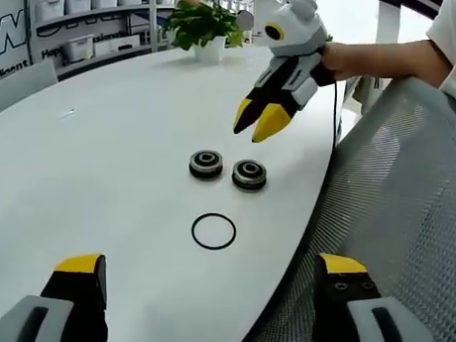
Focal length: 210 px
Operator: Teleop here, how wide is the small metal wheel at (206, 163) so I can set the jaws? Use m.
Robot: 0.041 metres
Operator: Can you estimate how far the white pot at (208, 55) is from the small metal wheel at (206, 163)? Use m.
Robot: 0.756 metres
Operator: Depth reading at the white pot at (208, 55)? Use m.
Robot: 0.845 metres
